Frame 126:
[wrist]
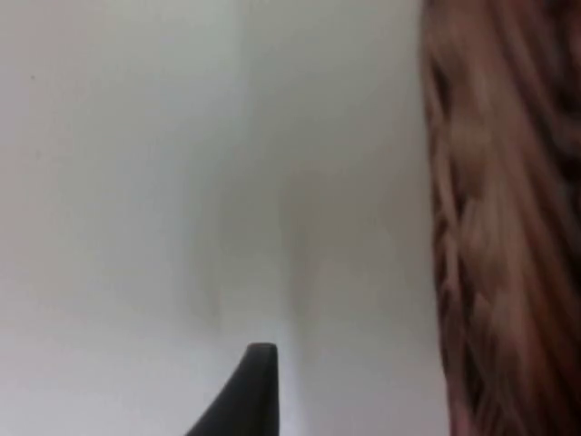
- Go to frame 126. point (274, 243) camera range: 14.7 cm
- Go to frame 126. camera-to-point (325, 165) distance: 14.8 cm
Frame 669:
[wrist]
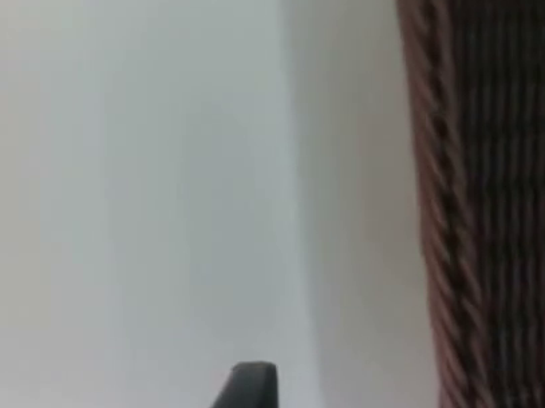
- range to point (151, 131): 32.4 cm
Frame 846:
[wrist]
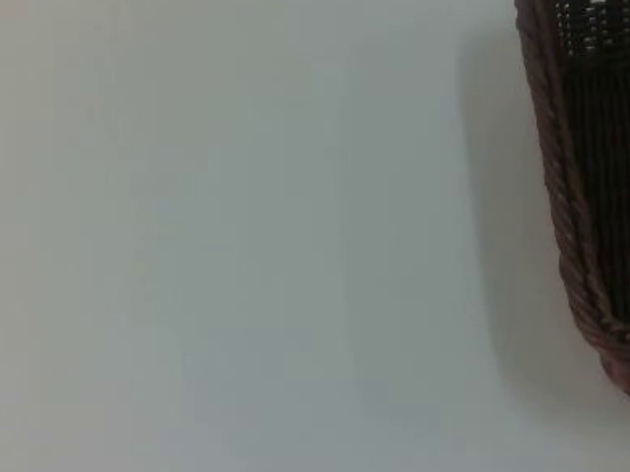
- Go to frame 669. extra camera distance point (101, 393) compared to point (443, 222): 4.1 cm
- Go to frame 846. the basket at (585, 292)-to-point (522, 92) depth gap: 19.5 cm
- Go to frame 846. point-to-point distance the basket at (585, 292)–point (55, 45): 40.6 cm
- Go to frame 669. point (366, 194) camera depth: 33.0 cm
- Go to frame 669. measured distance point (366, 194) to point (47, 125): 12.7 cm
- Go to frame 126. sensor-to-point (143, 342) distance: 14.0 cm
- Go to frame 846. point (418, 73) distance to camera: 63.2 cm
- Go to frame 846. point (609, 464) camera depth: 43.9 cm
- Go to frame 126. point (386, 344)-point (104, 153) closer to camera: point (104, 153)
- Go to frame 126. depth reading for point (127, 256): 13.7 cm
